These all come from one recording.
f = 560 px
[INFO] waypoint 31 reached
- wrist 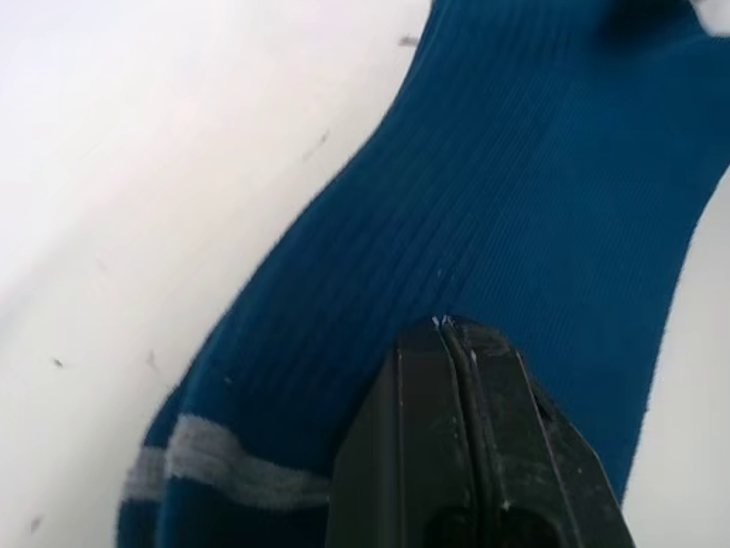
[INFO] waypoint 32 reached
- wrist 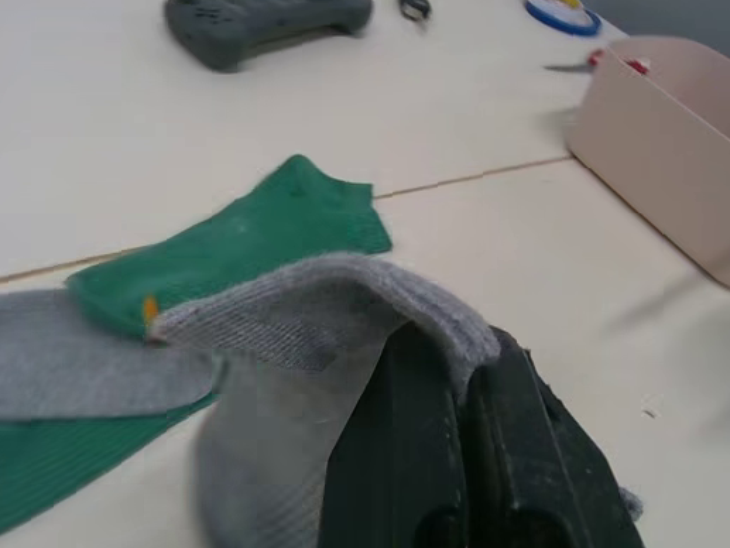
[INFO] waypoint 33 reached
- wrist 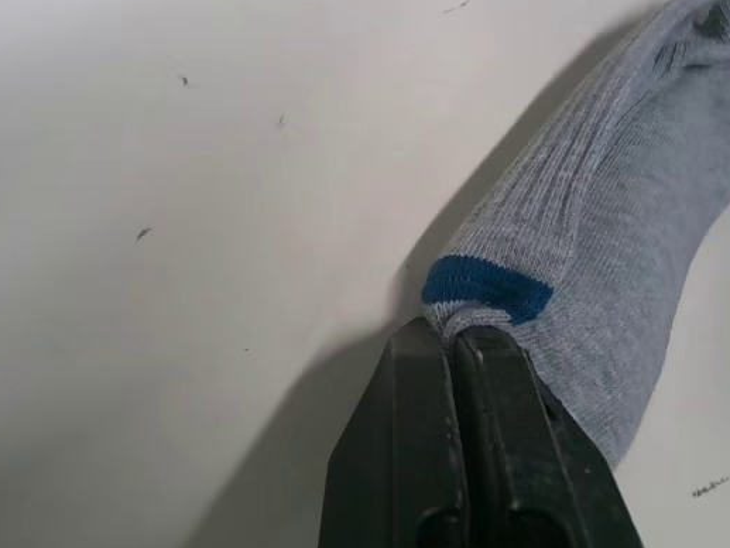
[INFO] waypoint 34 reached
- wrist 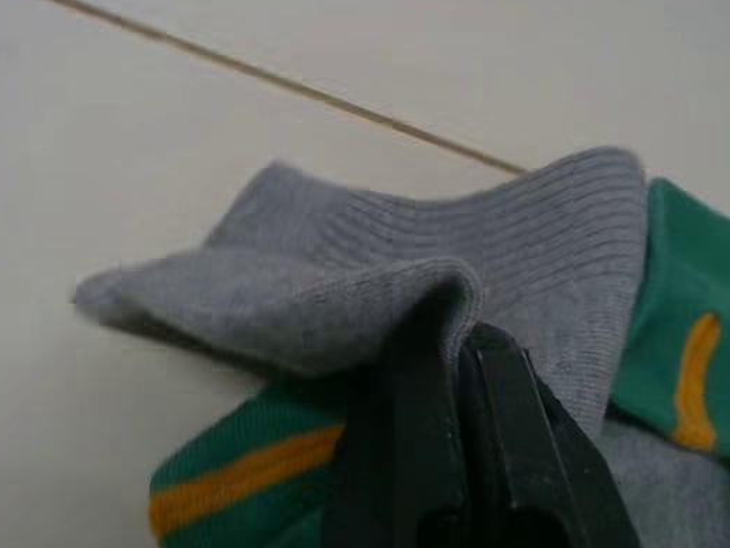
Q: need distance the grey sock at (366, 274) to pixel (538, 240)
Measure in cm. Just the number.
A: 5.5
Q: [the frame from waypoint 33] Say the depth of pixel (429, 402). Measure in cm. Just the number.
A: 6.9
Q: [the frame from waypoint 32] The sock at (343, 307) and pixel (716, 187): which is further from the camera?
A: pixel (716, 187)
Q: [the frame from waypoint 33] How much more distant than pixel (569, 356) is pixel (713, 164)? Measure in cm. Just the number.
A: 5.4
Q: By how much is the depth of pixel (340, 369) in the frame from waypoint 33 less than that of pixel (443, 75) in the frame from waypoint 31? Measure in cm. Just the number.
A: 2.2
